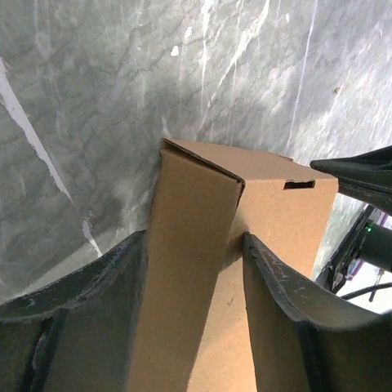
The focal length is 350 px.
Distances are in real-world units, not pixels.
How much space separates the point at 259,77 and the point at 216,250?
11.4 cm

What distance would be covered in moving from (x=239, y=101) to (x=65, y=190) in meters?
0.110

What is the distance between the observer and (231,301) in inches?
6.16

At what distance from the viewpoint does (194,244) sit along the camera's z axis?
0.489 ft

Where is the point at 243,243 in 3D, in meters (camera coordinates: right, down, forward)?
(0.019, 0.019, 0.141)

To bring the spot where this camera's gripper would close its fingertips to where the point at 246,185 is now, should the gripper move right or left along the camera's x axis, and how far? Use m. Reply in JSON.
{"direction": "right", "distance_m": 0.020}

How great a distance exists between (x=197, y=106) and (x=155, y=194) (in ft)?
0.155

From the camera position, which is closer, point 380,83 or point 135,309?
point 135,309

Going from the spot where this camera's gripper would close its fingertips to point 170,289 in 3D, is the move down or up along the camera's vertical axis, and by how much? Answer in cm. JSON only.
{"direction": "down", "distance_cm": 2.4}

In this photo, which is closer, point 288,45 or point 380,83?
point 288,45

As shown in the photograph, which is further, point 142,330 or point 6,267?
point 142,330

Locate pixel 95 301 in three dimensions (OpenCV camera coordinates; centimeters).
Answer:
(-2.3, 2.4, 8.2)

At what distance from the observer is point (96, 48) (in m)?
0.123

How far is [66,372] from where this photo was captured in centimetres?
6.7

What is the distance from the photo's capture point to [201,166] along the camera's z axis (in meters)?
0.145

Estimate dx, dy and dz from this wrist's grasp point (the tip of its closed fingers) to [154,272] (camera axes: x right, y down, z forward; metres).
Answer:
(-0.018, 0.017, 0.017)

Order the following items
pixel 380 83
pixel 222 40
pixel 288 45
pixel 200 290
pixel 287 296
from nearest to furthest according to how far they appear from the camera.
pixel 287 296 → pixel 200 290 → pixel 222 40 → pixel 288 45 → pixel 380 83

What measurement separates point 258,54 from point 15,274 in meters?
0.161

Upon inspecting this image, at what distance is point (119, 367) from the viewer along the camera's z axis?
10.5 centimetres

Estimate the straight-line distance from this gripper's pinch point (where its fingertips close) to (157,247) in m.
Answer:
0.024

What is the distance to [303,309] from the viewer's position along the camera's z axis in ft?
0.236

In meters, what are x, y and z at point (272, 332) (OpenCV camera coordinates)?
(0.018, 0.032, 0.081)

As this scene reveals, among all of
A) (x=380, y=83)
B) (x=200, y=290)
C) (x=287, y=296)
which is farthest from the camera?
(x=380, y=83)

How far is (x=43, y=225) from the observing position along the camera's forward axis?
0.433ft

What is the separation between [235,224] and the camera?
5.39 inches

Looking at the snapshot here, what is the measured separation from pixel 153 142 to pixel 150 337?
0.092 m

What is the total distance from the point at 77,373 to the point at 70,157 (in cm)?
8.0
